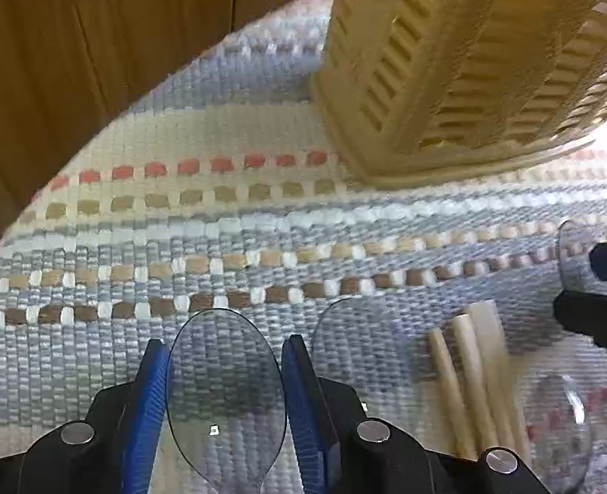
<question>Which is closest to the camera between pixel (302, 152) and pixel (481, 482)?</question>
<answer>pixel (481, 482)</answer>
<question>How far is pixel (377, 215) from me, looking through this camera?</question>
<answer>16.1 cm</answer>
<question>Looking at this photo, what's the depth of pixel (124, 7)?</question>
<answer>23.5 cm</answer>
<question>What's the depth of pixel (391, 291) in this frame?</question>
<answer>14.8 cm</answer>
